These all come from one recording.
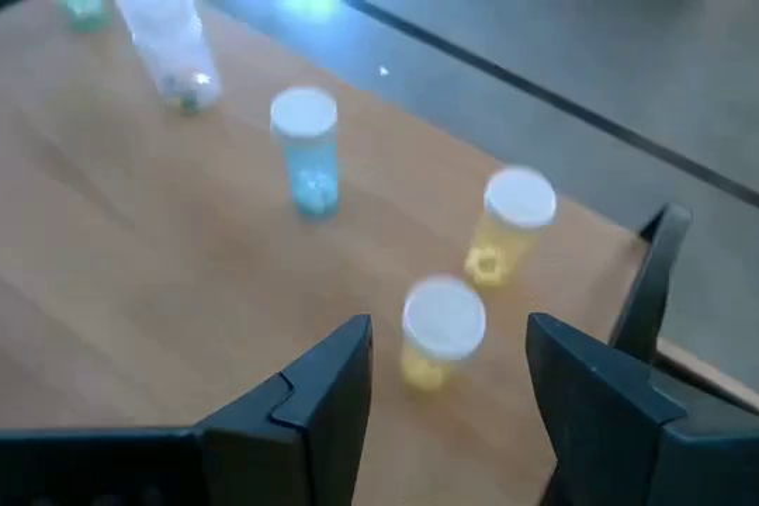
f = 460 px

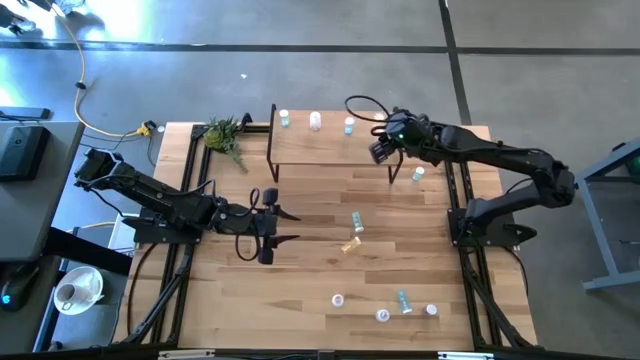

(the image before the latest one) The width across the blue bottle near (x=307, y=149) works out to 2 cm.
